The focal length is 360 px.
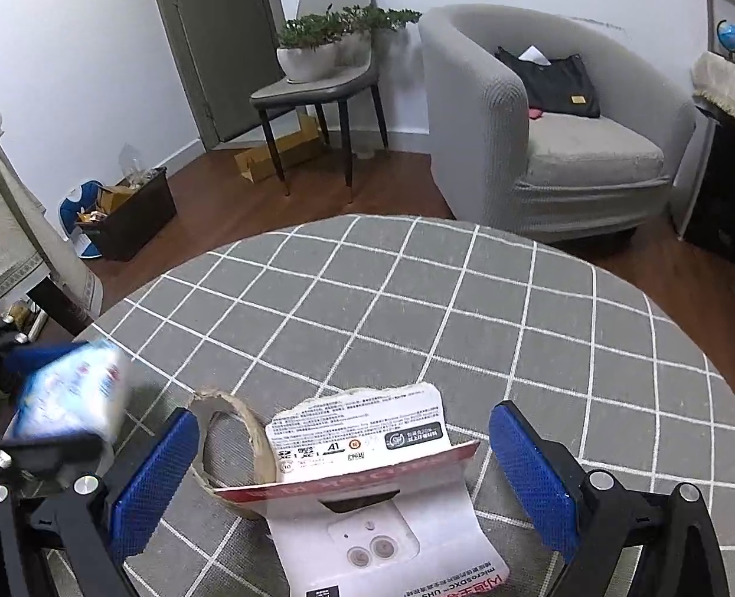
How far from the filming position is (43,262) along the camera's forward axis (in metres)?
0.452

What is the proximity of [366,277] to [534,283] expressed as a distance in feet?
0.326

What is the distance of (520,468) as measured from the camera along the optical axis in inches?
3.49

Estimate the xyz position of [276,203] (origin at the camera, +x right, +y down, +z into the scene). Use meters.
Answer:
(-0.357, -0.379, 1.370)

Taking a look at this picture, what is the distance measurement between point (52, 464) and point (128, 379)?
6.0 centimetres

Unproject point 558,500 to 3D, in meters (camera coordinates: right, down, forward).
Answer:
(0.046, 0.047, 0.066)

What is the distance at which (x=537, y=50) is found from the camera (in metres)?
0.870

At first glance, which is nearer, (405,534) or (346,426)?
(405,534)

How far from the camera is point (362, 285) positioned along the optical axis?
8.24 inches

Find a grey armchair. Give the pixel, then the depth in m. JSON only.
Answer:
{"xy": [551, 129], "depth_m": 0.744}

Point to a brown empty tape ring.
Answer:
(232, 436)

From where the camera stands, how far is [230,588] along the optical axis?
10.0cm

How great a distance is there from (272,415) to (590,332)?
16.6 cm

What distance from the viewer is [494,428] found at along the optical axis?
0.360 ft

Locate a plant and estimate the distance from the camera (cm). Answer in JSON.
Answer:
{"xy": [326, 64], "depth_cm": 110.0}

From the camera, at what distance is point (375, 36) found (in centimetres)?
113.5

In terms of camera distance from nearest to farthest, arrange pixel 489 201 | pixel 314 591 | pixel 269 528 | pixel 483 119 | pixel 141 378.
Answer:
pixel 314 591
pixel 269 528
pixel 141 378
pixel 483 119
pixel 489 201

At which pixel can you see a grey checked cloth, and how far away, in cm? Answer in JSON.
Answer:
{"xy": [462, 318], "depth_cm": 18.4}

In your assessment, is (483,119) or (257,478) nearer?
(257,478)

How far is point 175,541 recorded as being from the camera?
114 mm

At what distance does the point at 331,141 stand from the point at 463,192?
40.40 inches
